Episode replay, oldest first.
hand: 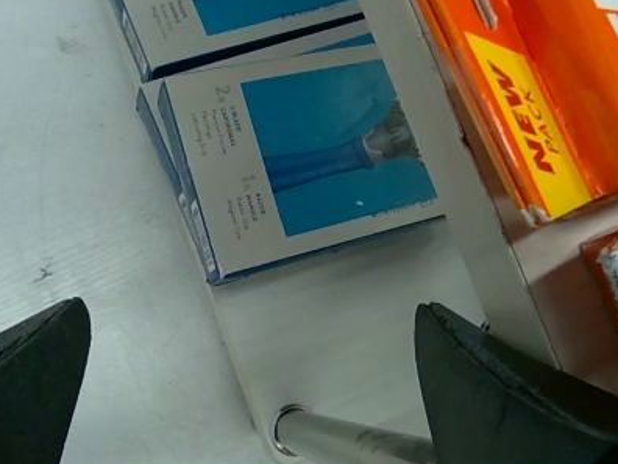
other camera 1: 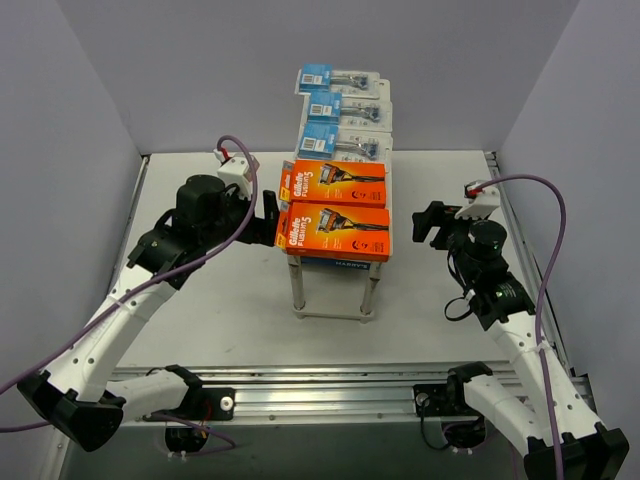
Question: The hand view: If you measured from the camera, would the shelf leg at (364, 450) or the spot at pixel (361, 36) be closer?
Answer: the shelf leg at (364, 450)

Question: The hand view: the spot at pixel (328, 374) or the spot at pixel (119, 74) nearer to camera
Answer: the spot at pixel (328, 374)

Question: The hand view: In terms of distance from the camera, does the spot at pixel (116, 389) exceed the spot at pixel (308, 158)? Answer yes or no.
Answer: yes

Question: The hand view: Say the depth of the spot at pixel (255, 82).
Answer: approx. 13.5 inches

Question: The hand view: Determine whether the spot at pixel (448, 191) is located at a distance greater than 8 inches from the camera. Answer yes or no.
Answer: no

